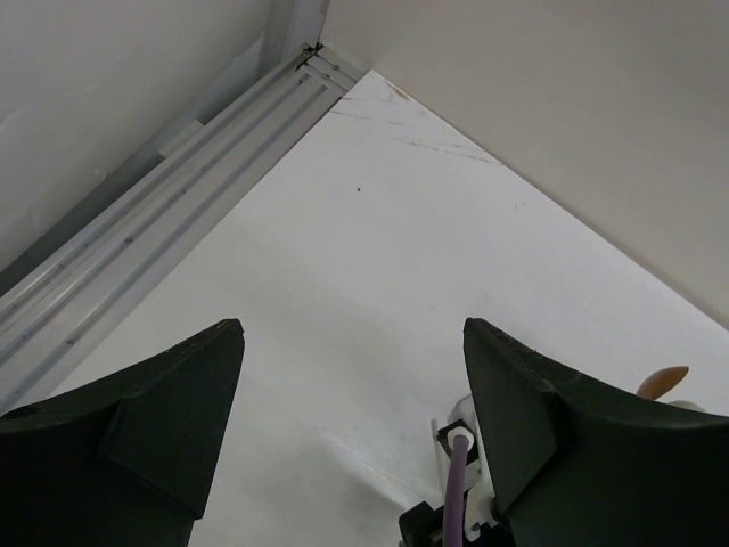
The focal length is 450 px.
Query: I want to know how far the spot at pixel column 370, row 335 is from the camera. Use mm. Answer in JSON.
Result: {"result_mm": 476}
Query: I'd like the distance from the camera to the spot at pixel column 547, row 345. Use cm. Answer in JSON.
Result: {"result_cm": 55.8}
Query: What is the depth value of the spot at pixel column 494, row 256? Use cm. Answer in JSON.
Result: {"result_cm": 58.9}
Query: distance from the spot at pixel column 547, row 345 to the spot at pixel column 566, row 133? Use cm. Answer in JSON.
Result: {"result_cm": 28.7}
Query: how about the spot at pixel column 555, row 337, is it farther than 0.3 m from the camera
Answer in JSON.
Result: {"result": true}
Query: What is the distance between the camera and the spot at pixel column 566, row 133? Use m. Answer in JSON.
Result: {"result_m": 0.600}
